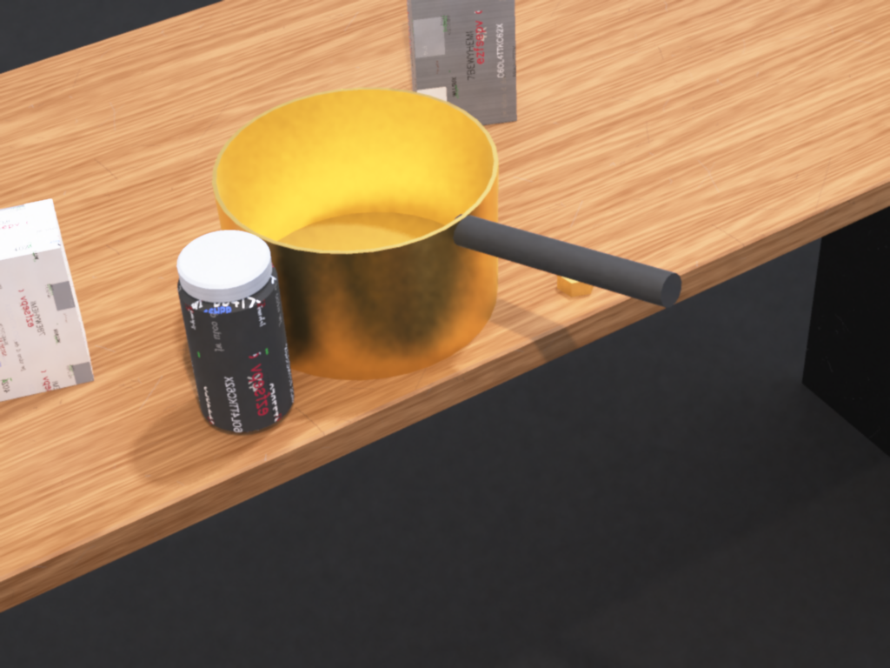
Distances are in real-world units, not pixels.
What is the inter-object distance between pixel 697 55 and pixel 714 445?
3.482ft

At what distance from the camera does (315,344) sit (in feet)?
3.68

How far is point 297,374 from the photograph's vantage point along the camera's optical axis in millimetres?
1146

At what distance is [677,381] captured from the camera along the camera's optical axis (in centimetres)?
251.1

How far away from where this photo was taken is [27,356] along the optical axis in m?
1.12

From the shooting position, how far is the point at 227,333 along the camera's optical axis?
40.88 inches

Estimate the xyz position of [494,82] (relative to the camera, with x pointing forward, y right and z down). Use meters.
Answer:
(1.345, 0.041, -0.208)

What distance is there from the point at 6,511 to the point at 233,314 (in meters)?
0.20

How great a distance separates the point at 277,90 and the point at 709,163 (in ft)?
1.26

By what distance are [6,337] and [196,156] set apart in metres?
0.31

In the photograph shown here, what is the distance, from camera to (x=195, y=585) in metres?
2.24

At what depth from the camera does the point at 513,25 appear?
1.31 metres

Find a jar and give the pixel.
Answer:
(235, 330)

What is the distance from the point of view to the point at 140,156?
135.9 centimetres

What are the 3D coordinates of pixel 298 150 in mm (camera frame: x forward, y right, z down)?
(1226, -110, -139)

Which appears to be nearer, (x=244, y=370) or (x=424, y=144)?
(x=244, y=370)

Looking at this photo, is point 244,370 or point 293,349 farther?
point 293,349

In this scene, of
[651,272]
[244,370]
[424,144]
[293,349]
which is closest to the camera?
[651,272]
